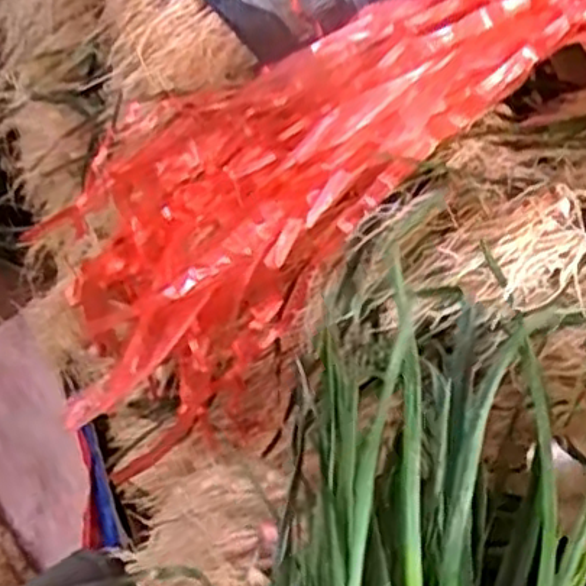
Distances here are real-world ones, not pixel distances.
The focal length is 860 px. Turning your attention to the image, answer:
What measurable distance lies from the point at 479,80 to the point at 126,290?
0.338m

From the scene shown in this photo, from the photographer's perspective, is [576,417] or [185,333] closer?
[576,417]

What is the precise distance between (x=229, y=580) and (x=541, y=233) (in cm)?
25.5

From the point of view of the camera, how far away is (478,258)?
0.508 meters

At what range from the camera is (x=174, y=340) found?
666 millimetres

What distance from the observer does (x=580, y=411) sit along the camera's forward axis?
0.486m

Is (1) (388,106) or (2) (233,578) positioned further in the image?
(1) (388,106)

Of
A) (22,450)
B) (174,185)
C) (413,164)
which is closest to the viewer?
(413,164)

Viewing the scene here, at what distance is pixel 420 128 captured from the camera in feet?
1.841

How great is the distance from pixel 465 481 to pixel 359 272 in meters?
0.210

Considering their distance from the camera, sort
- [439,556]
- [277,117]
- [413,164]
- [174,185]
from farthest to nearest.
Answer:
[174,185] → [277,117] → [413,164] → [439,556]

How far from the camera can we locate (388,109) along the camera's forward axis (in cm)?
57.2

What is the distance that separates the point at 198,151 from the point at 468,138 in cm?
24.0

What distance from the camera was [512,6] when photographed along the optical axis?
1.940 ft

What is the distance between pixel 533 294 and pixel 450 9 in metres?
0.222

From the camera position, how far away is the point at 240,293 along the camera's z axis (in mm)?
641

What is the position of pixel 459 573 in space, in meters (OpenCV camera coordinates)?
(0.066, 0.111, 0.337)

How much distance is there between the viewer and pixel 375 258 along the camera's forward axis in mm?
543

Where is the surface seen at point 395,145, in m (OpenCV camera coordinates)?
(0.067, -0.096, 0.562)

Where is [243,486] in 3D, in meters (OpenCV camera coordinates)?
(-0.029, 0.116, 0.513)

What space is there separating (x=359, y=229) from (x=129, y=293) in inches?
10.00

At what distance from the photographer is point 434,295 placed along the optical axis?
50.0 centimetres

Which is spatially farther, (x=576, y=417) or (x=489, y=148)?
(x=489, y=148)
